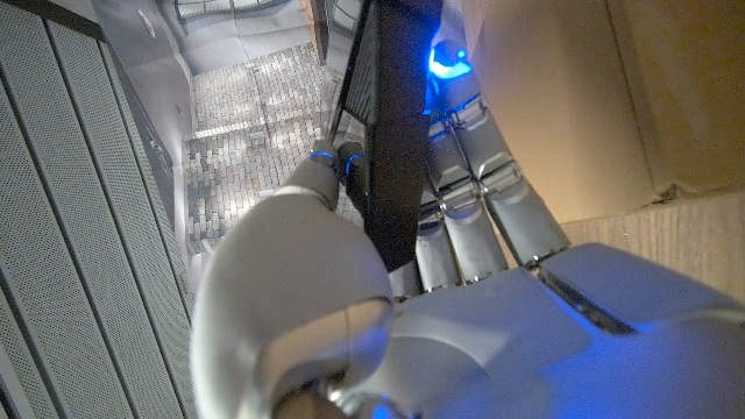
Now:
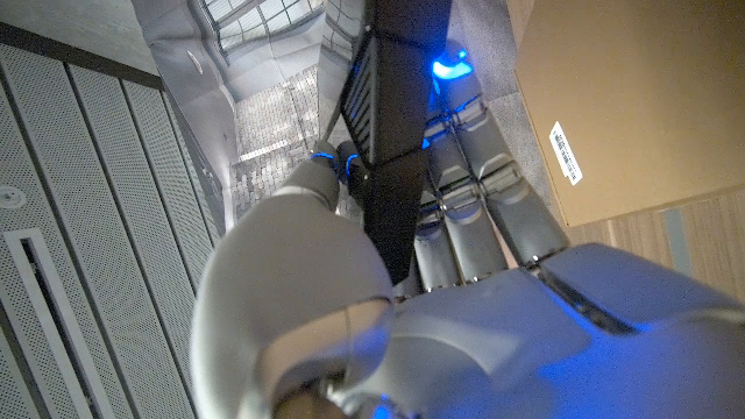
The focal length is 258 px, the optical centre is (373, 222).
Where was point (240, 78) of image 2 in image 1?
[199, 50]
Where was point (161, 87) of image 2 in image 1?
[98, 36]
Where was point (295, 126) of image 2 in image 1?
[257, 109]
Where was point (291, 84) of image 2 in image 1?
[255, 66]
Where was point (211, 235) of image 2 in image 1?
[157, 215]
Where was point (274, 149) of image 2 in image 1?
[233, 130]
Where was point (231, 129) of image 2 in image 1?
[185, 103]
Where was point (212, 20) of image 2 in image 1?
out of view
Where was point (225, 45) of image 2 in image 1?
[183, 12]
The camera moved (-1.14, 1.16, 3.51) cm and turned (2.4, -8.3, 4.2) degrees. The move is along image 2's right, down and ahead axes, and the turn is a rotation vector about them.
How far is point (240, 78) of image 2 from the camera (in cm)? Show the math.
Match in image 1: (199, 50)
Lens distortion: small, but non-square pixels can throw off triangulation
Estimated depth ~ 64.4 cm
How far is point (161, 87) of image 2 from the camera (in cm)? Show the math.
Match in image 1: (98, 36)
Lens distortion: small, but non-square pixels can throw off triangulation
Estimated depth ~ 150.8 cm
